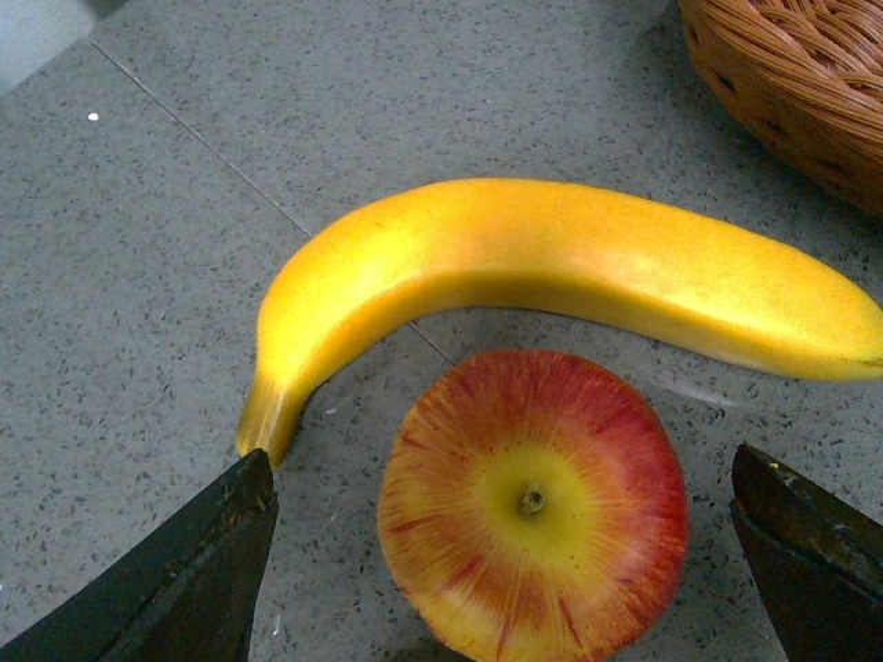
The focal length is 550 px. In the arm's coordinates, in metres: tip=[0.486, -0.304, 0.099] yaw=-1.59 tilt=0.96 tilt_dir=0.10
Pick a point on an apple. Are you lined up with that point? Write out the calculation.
Apple: at (531, 504)
Going straight down, the gripper lands at: (491, 464)
Error right in the image: about 0.007 m
Error up in the image: about -0.008 m
Image right, in the arm's axes = (cos(yaw), sin(yaw)) = (cos(-1.59), sin(-1.59)) = (-0.019, -1.000)
Image up, in the arm's axes = (-sin(yaw), cos(yaw)) = (1.000, -0.019)
Move = error right * image right + error up * image up = 0.007 * (-0.019, -1.000) + (-0.008) * (1.000, -0.019) = (-0.008, -0.007) m
New position = tip + move = (0.486, -0.304) + (-0.008, -0.007) = (0.478, -0.311) m
Length of the move = sqrt((-0.008)^2 + (-0.007)^2) = 0.011 m
Lined up (within 0.02 m)? 0.011 < 0.02, so yes
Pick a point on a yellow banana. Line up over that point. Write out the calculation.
Yellow banana: at (685, 279)
Going straight down, the gripper lands at: (491, 464)
Error right in the image: about 0.053 m
Error up in the image: about 0.056 m
Image right, in the arm's axes = (cos(yaw), sin(yaw)) = (cos(-1.59), sin(-1.59)) = (-0.019, -1.000)
Image up, in the arm's axes = (-sin(yaw), cos(yaw)) = (1.000, -0.019)
Move = error right * image right + error up * image up = 0.053 * (-0.019, -1.000) + 0.056 * (1.000, -0.019) = (0.055, -0.054) m
New position = tip + move = (0.486, -0.304) + (0.055, -0.054) = (0.541, -0.358) m
Length of the move = sqrt(0.055^2 + (-0.054)^2) = 0.077 m
Lined up before the move (within 0.02 m)? 0.077 >= 0.02, so no
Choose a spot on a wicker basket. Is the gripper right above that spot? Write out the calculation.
Wicker basket: at (792, 68)
Going straight down, the gripper lands at: (491, 464)
Error right in the image: about 0.078 m
Error up in the image: about 0.099 m
Image right, in the arm's axes = (cos(yaw), sin(yaw)) = (cos(-1.59), sin(-1.59)) = (-0.019, -1.000)
Image up, in the arm's axes = (-sin(yaw), cos(yaw)) = (1.000, -0.019)
Move = error right * image right + error up * image up = 0.078 * (-0.019, -1.000) + 0.099 * (1.000, -0.019) = (0.098, -0.080) m
New position = tip + move = (0.486, -0.304) + (0.098, -0.080) = (0.584, -0.384) m
Length of the move = sqrt(0.098^2 + (-0.080)^2) = 0.127 m
Lined up (within 0.02 m)? 0.127 >= 0.02, so no
